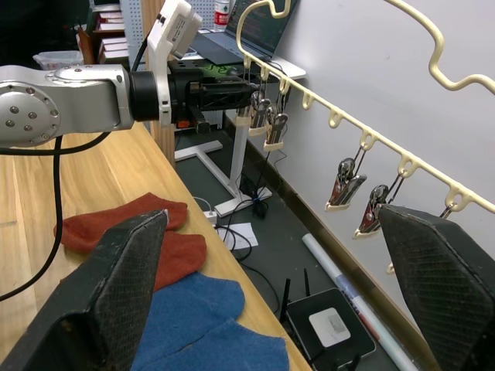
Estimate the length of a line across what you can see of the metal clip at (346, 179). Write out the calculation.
Actual size ≈ 2.8 cm
Opposite edges: (336, 176), (361, 184)
Size in the image = √((361 - 336)² + (184 - 176)²) = 26 px
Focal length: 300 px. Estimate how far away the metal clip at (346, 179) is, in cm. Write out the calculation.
Depth = focal length · actual size / size in the image = 300 · 2.8 / 26 = 32.3 cm
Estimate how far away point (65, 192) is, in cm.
50.6
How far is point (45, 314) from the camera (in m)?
0.058
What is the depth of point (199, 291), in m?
0.400
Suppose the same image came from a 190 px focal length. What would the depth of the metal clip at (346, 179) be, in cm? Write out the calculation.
Depth = focal length · actual size / size in the image = 190 · 2.8 / 26 = 20.5 cm
